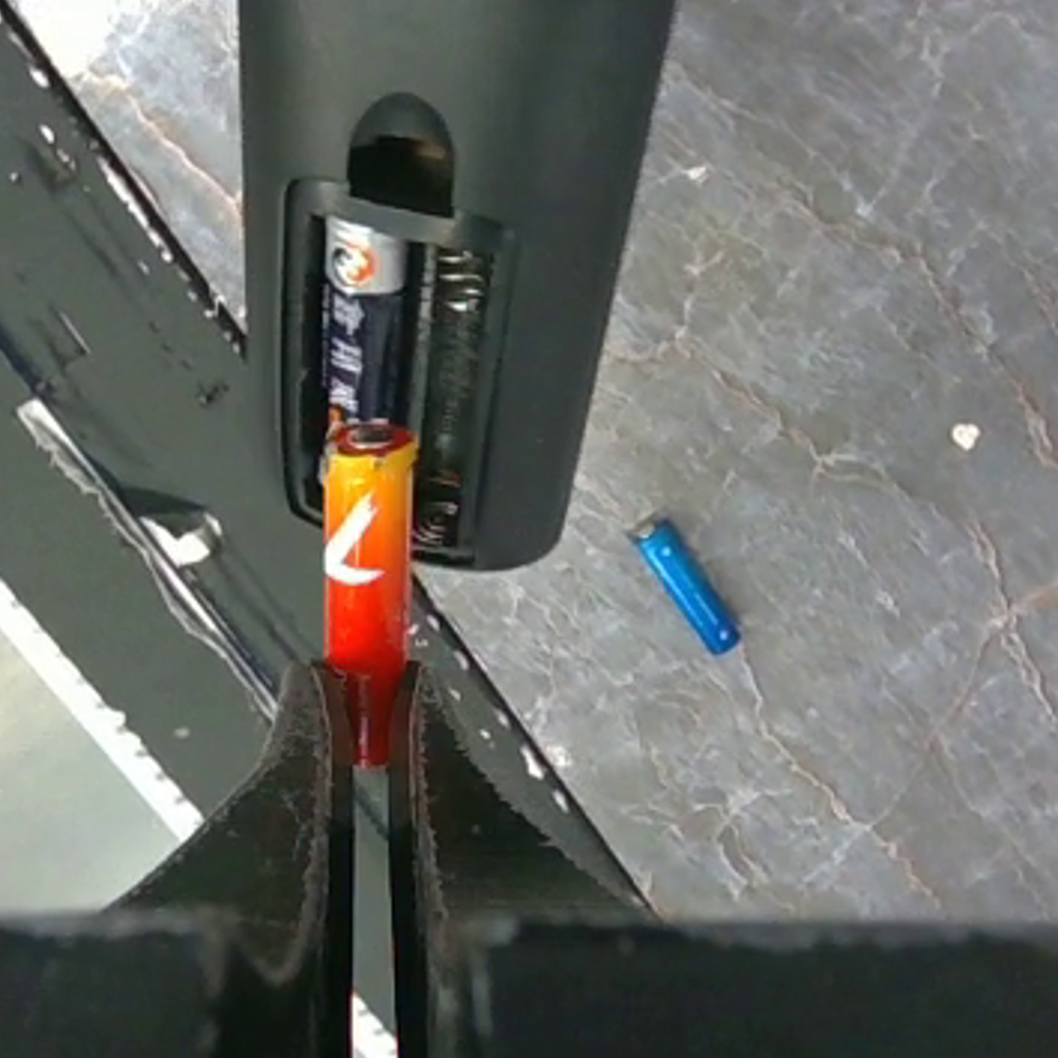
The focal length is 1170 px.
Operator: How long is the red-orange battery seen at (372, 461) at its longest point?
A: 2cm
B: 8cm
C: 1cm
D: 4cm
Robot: D
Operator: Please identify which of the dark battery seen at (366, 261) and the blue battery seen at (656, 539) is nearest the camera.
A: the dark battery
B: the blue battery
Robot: A
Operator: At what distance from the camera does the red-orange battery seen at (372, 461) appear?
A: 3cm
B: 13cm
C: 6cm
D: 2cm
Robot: B
